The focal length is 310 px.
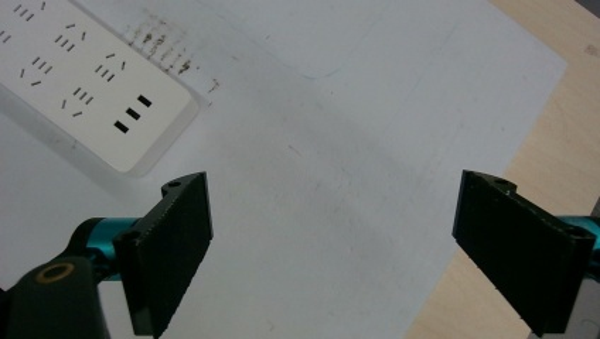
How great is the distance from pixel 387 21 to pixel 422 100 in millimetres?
90

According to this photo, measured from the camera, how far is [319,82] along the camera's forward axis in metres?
0.296

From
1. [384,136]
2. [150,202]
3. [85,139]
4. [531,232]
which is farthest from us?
[384,136]

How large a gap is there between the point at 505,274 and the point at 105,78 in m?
0.289

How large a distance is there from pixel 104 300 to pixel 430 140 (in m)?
0.323

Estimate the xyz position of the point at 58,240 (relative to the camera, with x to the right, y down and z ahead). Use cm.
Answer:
(-20.0, 5.9, 25.4)

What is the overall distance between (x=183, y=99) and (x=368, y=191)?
0.593ft

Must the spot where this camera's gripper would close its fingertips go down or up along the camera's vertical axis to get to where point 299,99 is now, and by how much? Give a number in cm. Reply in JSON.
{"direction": "up", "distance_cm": 7.5}

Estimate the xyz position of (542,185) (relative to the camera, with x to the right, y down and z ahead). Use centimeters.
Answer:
(25.0, 1.6, 31.2)

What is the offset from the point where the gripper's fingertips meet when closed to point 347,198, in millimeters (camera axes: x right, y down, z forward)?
(36, 18, 170)

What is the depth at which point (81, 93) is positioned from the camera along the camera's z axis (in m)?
0.244

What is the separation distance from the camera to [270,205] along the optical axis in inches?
10.82

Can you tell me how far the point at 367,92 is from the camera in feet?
0.982

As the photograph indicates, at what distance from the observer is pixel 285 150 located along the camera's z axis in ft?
0.930

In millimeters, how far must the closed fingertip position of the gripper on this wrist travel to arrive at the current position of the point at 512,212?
57

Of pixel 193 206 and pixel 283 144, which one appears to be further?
pixel 283 144

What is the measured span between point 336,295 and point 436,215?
120mm

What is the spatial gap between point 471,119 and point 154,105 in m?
0.296

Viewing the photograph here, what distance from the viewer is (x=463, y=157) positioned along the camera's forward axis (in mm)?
300

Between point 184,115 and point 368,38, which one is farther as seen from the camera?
point 368,38

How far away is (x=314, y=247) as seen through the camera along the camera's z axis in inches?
10.74

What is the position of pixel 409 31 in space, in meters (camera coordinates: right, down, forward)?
(0.114, -0.143, 0.314)

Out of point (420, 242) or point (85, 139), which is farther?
point (420, 242)

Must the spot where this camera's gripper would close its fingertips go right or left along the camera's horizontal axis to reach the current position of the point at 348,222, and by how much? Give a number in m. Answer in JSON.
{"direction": "right", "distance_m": 0.036}

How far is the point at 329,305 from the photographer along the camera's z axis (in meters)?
0.267

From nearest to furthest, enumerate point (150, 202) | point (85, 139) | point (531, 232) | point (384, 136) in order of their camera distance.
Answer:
point (531, 232) → point (85, 139) → point (150, 202) → point (384, 136)

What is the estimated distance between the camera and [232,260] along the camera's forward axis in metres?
0.265
